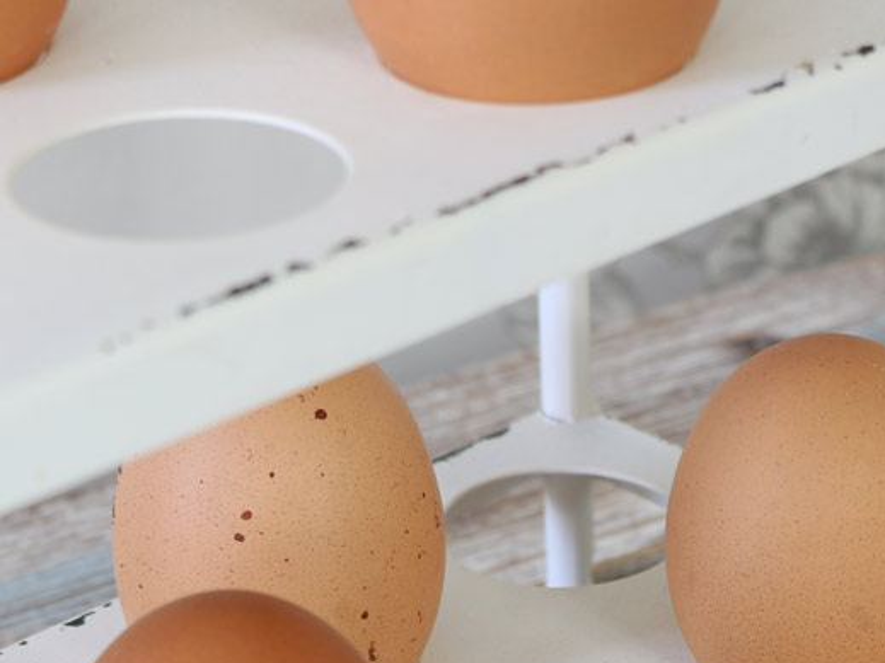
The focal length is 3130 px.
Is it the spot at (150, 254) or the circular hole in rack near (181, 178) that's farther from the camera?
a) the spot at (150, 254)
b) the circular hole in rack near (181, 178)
b
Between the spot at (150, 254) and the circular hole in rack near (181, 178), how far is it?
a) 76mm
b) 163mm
a
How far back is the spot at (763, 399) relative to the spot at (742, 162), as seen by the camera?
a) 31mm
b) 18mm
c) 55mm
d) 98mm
c
